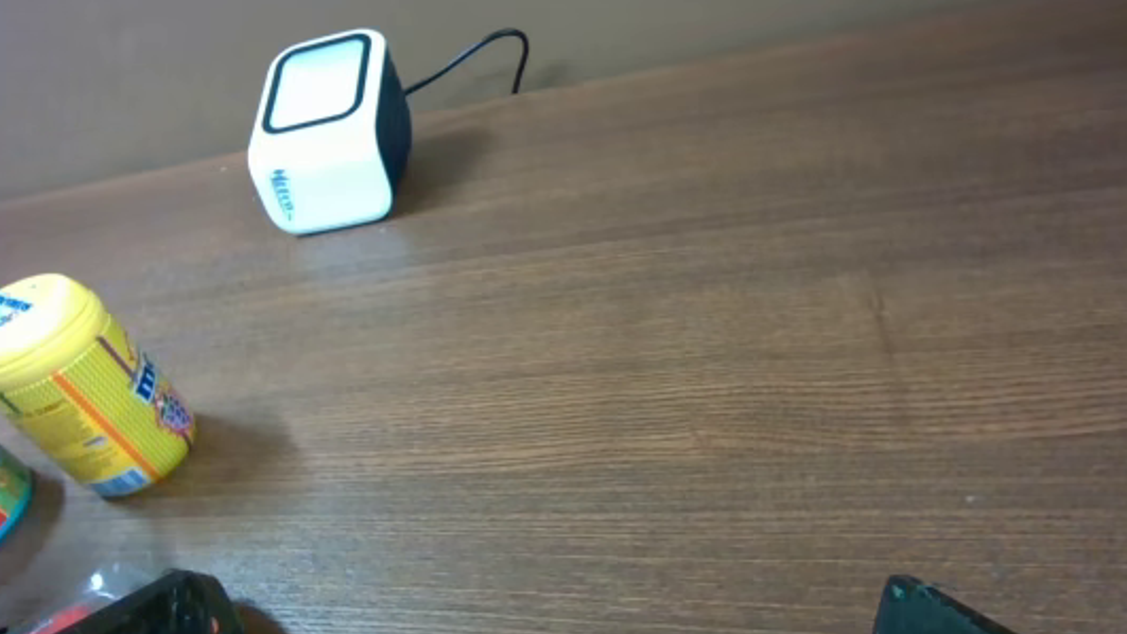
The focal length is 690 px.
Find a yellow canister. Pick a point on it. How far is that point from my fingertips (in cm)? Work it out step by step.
Where the fingertips would meet: at (541, 606), depth ~ 9.5 cm
Yellow canister: at (43, 353), depth ~ 26.3 cm
Ahead = object depth - fingertip depth = 26.3 - 9.5 = 16.8 cm
Right of the fingertips ~ -19.2 cm
Down from the fingertips ~ -3.5 cm
Distance = sqrt(ahead**2 + right**2 + down**2) = sqrt(16.8**2 + (-19.2)**2 + (-3.5)**2) = 25.8 cm
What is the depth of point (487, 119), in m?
0.54
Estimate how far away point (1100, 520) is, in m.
0.20
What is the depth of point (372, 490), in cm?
28.2
